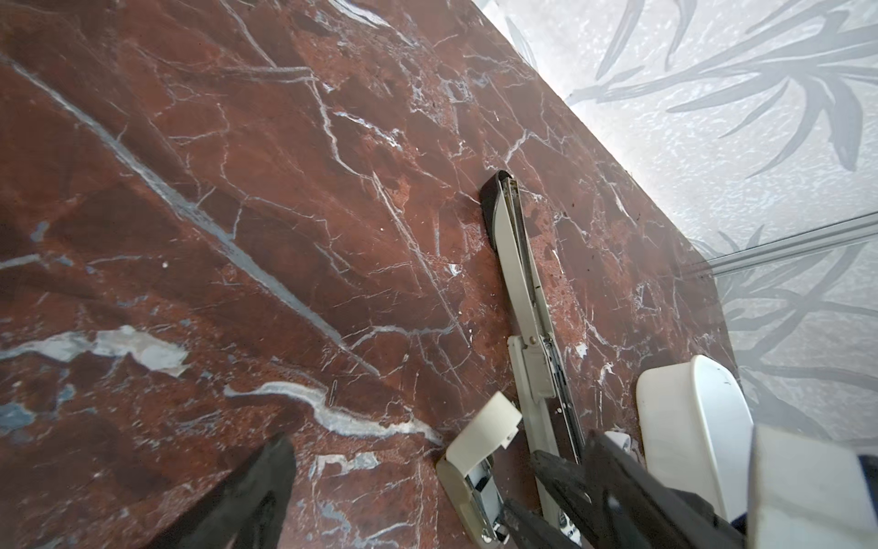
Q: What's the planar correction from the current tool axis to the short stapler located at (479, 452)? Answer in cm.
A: Aligning the claw with the short stapler located at (479, 452) in the gripper's own frame takes 2.2 cm to the right and 5.5 cm down.
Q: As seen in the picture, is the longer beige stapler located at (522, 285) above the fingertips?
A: Yes.
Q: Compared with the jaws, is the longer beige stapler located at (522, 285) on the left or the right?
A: It's right for the longer beige stapler located at (522, 285).
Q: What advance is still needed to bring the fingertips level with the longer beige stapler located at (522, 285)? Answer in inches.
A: About 6.3 in along the axis.
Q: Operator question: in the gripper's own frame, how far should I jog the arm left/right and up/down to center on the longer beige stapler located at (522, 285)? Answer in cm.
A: In the tool frame, pointing the fingers straight at the longer beige stapler located at (522, 285) calls for a shift of 7.3 cm to the right and 3.4 cm down.
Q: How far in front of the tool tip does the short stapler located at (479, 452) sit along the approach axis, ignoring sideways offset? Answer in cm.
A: 3.8 cm more.
